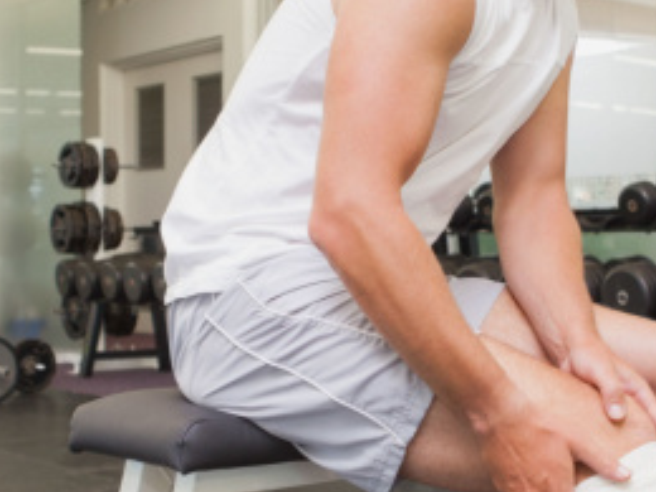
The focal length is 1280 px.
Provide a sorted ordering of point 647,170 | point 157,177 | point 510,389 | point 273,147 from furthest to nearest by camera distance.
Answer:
point 157,177, point 647,170, point 273,147, point 510,389

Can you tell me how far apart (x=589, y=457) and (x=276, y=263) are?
1.12 feet

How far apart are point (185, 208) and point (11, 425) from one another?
3305 millimetres

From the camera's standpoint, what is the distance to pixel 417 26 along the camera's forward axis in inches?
41.0

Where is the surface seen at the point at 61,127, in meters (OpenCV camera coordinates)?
(-1.38, -0.61, 6.78)

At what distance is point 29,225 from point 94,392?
1.59 meters

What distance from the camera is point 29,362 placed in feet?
17.1

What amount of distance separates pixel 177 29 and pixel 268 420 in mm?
7289

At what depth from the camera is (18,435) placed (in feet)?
13.5

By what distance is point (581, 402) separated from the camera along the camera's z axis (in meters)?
1.04

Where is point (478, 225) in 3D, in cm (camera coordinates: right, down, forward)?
(53, -7, 451)

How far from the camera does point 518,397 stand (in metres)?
1.03

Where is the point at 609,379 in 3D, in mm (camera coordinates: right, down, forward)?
(254, 121, 1135)

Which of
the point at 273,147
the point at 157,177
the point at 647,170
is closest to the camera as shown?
the point at 273,147

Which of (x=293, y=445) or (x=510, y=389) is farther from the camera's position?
(x=293, y=445)

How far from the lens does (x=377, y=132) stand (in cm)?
102

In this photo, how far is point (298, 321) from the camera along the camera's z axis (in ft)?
3.76

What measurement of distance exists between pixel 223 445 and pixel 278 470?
0.09 m

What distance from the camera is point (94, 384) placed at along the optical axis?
5.68m

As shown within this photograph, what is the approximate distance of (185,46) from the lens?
8210 mm

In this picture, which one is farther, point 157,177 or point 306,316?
point 157,177

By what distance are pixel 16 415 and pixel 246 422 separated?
3.60m
